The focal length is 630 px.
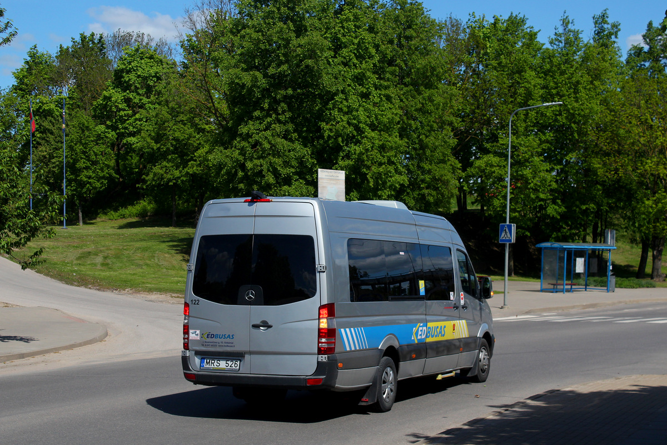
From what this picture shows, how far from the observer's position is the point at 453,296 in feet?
32.8

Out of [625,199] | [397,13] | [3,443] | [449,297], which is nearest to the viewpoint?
[3,443]

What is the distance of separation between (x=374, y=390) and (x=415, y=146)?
3314 centimetres

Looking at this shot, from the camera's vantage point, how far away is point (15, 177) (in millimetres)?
13836

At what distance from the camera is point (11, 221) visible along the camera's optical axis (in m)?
13.7

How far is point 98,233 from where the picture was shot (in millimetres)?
48688

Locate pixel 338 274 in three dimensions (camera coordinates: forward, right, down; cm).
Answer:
(743, 6, 62)

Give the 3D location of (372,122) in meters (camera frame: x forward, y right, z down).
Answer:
(35.12, 2.20, -5.61)

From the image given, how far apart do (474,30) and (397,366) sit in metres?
47.7

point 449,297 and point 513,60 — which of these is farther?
point 513,60

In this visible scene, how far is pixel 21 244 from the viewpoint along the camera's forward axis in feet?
45.5

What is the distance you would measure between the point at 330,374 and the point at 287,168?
2519cm

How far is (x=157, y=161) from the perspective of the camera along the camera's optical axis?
55.1 meters

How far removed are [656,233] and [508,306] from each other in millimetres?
23017

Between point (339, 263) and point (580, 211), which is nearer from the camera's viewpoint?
point (339, 263)

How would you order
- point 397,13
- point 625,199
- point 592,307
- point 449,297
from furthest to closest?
point 625,199
point 397,13
point 592,307
point 449,297

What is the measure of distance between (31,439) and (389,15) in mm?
37446

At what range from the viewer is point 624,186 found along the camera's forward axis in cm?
4744

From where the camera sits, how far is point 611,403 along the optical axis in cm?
812

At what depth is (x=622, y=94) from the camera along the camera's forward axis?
150 ft

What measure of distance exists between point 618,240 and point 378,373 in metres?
62.3

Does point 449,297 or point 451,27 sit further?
point 451,27

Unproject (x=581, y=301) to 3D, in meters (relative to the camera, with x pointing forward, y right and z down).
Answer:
(29.80, 11.83, 3.78)
